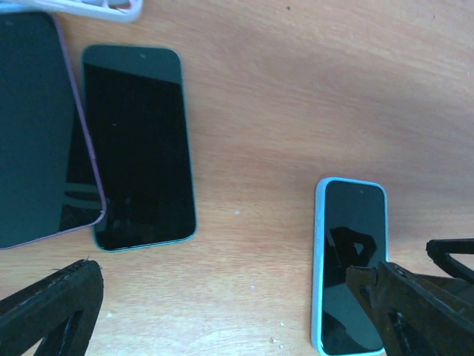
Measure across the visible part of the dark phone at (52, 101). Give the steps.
Actual size ≈ 14.4 cm
Edge pixels: (52, 18), (52, 234)
Size in the image = 234 − 18 = 216 px
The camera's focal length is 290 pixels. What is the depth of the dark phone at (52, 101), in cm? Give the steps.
Depth = focal length × actual size / size in the image = 290 × 14.4 / 216 = 19.3 cm
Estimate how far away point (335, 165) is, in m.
0.276
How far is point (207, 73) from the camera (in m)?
0.242
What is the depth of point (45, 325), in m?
0.068
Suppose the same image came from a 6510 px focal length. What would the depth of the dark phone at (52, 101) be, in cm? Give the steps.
Depth = focal length × actual size / size in the image = 6510 × 14.4 / 216 = 434.0 cm
